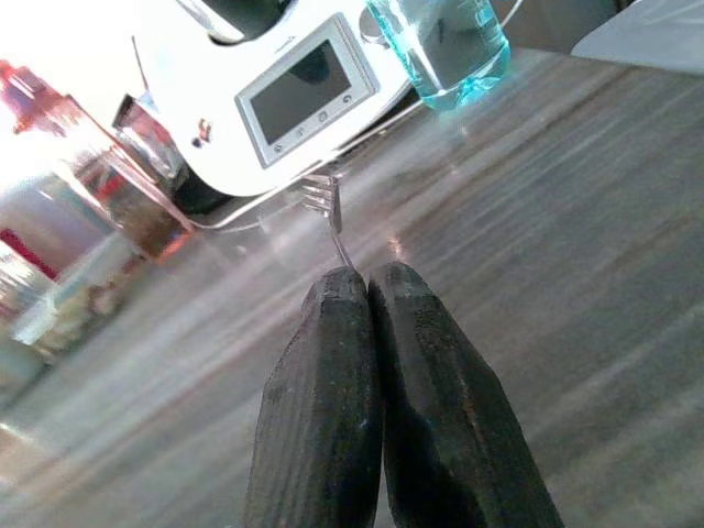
### Find the depth of the spot at (69, 360).
40.5cm, roughly.

### Measure how much further back the spot at (237, 455) is relative to the spot at (616, 380).
by 6.2cm

### what depth is the spot at (319, 66) at
35.8cm, roughly.

### Which object lies further away from the lens, the spot at (281, 168) or the spot at (57, 111)?
The spot at (57, 111), I'd say.

### what depth is the spot at (395, 184) at
Somewhere near 24.3cm.

